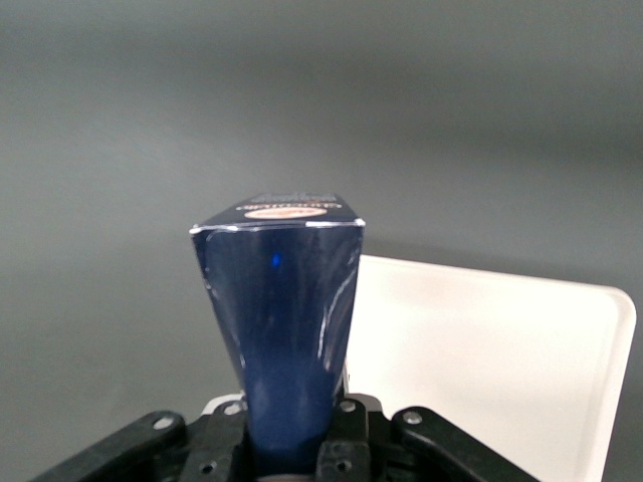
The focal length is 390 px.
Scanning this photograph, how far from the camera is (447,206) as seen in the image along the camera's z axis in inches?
16.06

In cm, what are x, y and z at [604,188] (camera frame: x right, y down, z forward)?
(28.8, -6.0, 39.8)

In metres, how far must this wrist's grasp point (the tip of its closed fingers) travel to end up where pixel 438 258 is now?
0.281

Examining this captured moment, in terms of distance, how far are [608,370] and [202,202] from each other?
456 millimetres

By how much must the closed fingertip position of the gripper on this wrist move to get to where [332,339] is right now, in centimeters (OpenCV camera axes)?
(1.4, -2.9, -6.8)

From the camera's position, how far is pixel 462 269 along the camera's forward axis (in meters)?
0.405

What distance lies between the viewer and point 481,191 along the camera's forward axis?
1.323 feet

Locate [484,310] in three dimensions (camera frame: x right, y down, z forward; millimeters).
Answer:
(168, 67, 406)

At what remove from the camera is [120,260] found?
0.410m

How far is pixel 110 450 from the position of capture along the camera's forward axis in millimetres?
98

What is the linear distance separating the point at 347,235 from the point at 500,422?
1.379ft

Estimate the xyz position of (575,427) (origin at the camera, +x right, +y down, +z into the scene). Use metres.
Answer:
(0.265, 0.192, 0.410)

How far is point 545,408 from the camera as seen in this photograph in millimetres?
410

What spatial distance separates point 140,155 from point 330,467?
0.395 meters

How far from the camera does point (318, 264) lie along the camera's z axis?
0.285 feet

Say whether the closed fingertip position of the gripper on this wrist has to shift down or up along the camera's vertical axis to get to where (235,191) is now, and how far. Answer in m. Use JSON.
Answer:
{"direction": "up", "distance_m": 0.110}

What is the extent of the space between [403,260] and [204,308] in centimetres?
21.8

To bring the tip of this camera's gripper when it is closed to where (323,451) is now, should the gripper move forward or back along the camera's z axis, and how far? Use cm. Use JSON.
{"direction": "back", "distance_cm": 7.4}

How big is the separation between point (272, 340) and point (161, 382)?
0.396 metres

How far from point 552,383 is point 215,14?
0.511 metres

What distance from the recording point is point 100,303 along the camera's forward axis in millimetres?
416

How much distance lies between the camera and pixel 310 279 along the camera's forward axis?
8.7cm
